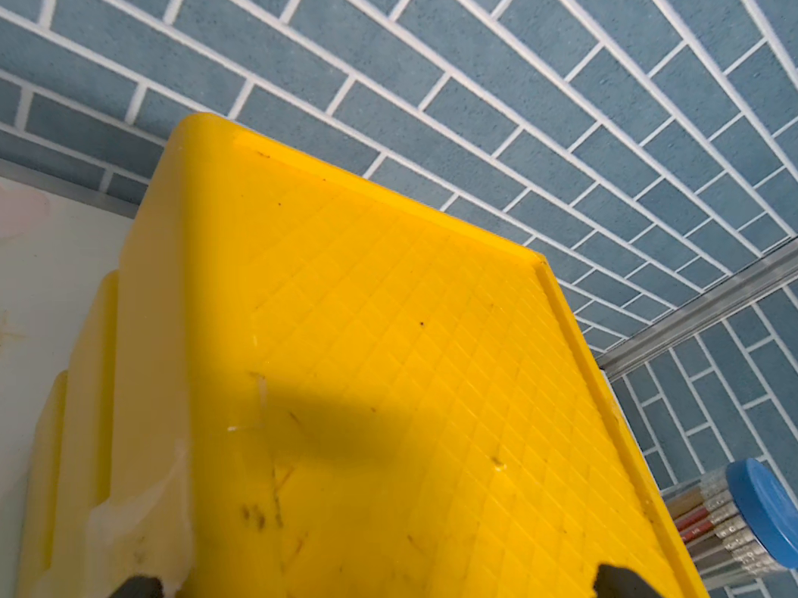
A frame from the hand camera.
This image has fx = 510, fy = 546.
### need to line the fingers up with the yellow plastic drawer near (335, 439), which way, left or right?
From what I can see, left.

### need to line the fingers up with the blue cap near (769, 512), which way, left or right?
From what I can see, right.

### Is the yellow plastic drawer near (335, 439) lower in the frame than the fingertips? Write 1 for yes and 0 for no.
0.

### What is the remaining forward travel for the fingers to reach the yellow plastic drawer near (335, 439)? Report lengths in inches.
1.2 inches along the approach axis.

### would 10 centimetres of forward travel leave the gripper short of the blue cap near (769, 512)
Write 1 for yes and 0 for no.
1

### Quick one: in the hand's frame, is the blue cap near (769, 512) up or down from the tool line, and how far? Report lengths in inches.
It's 7.2 inches down.

